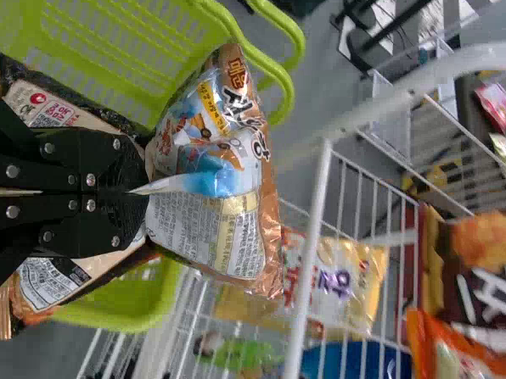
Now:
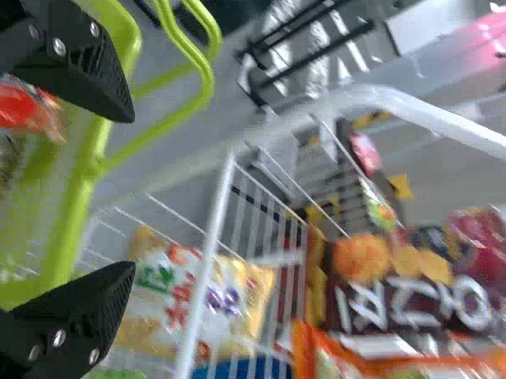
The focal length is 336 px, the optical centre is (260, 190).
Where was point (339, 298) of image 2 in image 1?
[461, 286]
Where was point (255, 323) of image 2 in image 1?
[370, 304]
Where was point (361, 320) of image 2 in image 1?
[488, 310]
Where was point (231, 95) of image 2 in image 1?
[331, 66]
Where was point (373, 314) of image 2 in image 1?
[505, 304]
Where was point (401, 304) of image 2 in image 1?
out of view
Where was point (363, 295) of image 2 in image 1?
[491, 283]
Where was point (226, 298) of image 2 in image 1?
[338, 280]
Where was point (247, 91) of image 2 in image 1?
[348, 57]
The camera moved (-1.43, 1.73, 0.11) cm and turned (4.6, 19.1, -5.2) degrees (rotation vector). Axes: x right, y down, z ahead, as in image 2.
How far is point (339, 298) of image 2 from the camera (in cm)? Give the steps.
Same point in image 1: (461, 286)
Lens distortion: small
With the camera's turn undone = (461, 286) rotated by (-4.6, -19.1, 5.2) degrees = (324, 314)
Disparity in y = 314 - 298 = 16 px
Pixels from centre = 314 - 190 = 124 px
Depth = (focal length × move down - pixels from centre × move ahead) / disparity = (336 × 1.73 - 124 × 0.11) / 16 = (581.28 - 13.64) / 16 = 567.64 / 16 = 35.5 cm
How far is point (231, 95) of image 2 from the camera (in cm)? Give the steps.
Same point in image 1: (331, 66)
Lens distortion: small
With the camera's turn undone = (331, 66) rotated by (-4.6, -19.1, 5.2) degrees = (227, 100)
Disparity in y = 100 - 95 = 5 px, too small to triangulate
Depth ≈ 194.6 cm
